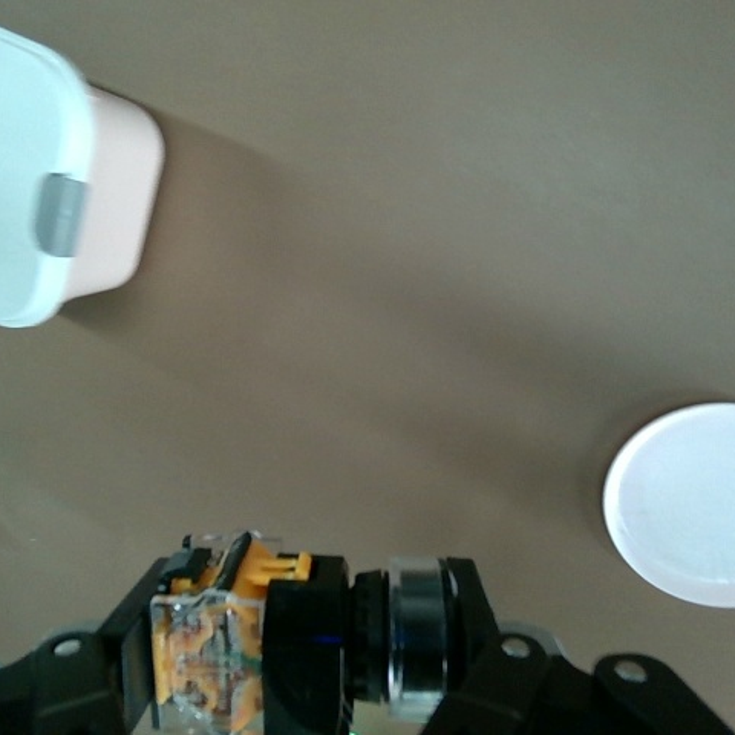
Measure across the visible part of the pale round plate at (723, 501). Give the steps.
Physical span: about 18.3 cm
Opposite edges: (723, 403), (723, 607)
Span in pixels = 607 - 403 = 204 px
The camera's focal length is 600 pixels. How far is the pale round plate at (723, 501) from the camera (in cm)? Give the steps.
Depth = focal length * physical span / span in pixels = 600 * 18.3 / 204 = 53.8 cm
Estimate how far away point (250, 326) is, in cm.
62.8
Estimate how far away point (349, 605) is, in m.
0.130
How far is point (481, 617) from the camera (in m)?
0.125
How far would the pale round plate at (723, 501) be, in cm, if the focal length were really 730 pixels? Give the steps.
Depth = focal length * physical span / span in pixels = 730 * 18.3 / 204 = 65.5 cm
